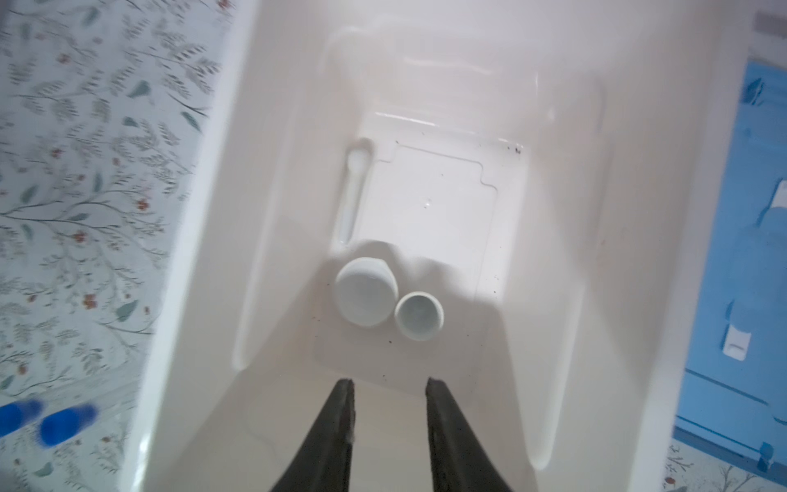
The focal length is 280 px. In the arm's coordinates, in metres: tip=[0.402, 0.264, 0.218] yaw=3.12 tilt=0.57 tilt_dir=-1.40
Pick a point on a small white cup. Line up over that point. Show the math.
Small white cup: at (419, 303)
Spot straight below the gripper: (410, 306)
Error right in the image: about 0.010 m
Error up in the image: about 0.008 m
Image right, in the arm's axes = (cos(yaw), sin(yaw)) = (cos(3.12), sin(3.12)) = (-1.000, 0.022)
Image up, in the arm's axes = (-sin(yaw), cos(yaw)) = (-0.022, -1.000)
Move = error right * image right + error up * image up = 0.010 * (-1.000, 0.022) + 0.008 * (-0.022, -1.000) = (-0.010, -0.008) m
New position = tip + move = (0.402, 0.264) + (-0.010, -0.008) = (0.392, 0.256) m
Length of the move = sqrt((-0.010)^2 + (-0.008)^2) = 0.013 m
Already lined up (within 0.02 m)? 0.013 < 0.02, so yes
